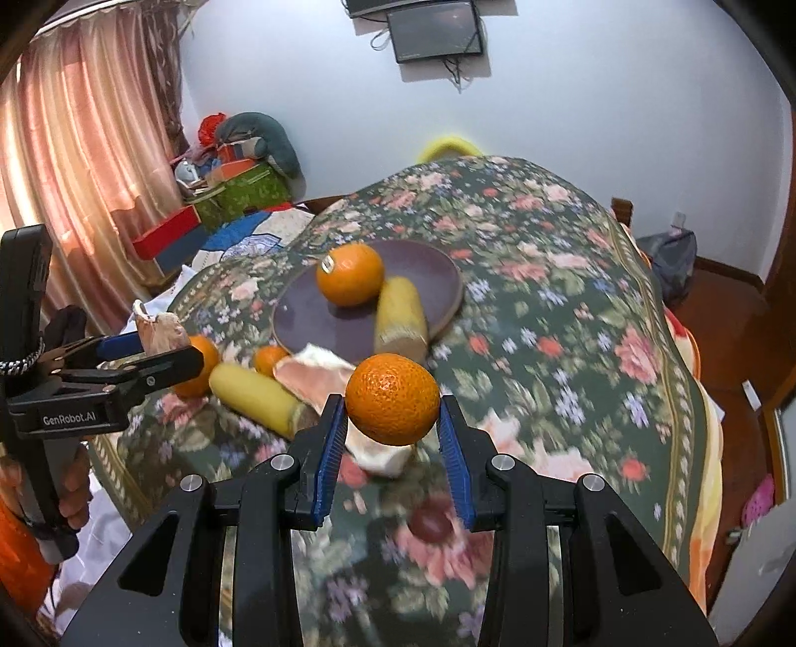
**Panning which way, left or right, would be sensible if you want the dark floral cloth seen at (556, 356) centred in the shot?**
Right

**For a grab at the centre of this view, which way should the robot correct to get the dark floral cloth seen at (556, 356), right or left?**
Right

